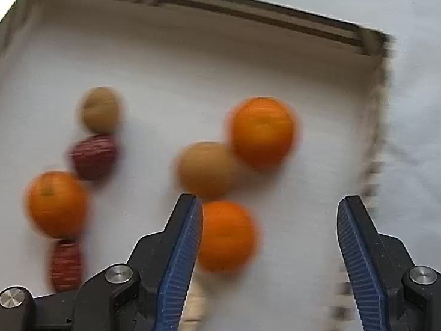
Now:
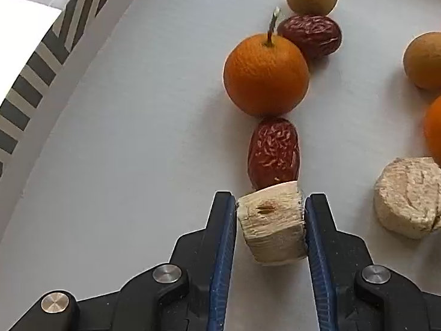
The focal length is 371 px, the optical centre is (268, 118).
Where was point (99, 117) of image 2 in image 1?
out of view
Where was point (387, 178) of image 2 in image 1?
hidden
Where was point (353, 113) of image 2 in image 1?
[135, 221]
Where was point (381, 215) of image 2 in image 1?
hidden
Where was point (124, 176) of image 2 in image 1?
out of view
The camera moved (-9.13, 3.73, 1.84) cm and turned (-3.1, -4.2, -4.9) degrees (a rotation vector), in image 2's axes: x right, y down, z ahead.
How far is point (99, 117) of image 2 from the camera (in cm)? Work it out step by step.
In image 1: out of view, so can't triangulate
Depth by eye: about 14.9 cm
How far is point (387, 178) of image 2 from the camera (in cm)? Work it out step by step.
In image 1: hidden, so can't triangulate
Depth by eye: about 12.9 cm
